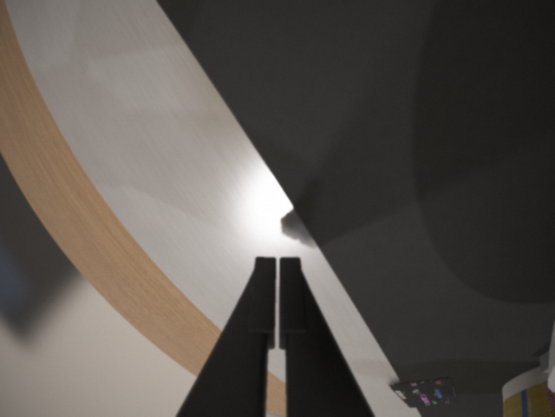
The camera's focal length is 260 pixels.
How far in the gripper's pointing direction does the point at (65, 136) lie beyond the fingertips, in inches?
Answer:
Roughly 2.1 inches ahead of the tips.
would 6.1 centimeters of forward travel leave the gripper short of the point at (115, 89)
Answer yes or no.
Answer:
No
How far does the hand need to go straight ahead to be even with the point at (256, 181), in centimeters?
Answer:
1.0 centimeters from the fingertips.
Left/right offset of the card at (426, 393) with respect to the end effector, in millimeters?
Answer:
Close to 132 millimeters right.
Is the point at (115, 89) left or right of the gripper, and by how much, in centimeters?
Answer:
Best guess: 7.7 centimeters left.
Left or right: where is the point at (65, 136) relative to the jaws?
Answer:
Confirmed: left.
